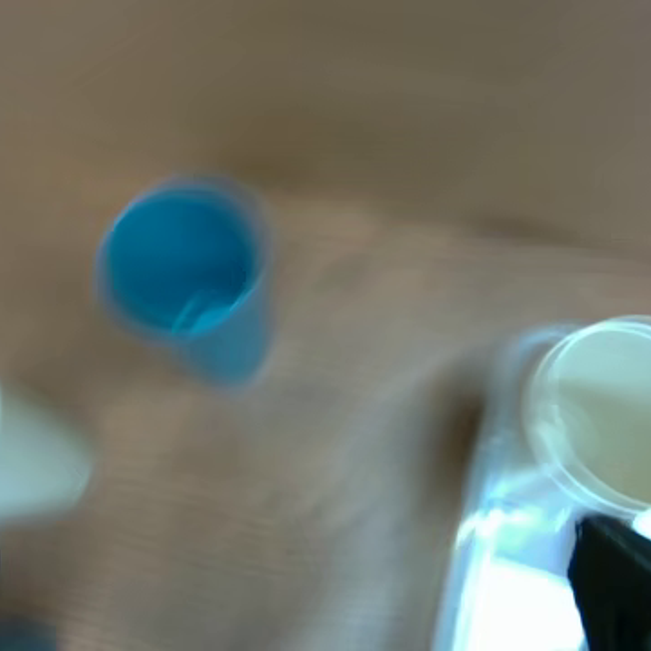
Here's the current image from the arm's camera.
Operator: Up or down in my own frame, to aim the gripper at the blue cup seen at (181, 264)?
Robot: down
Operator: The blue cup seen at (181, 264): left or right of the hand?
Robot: left
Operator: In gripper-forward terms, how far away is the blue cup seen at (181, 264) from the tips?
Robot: roughly 31.6 cm
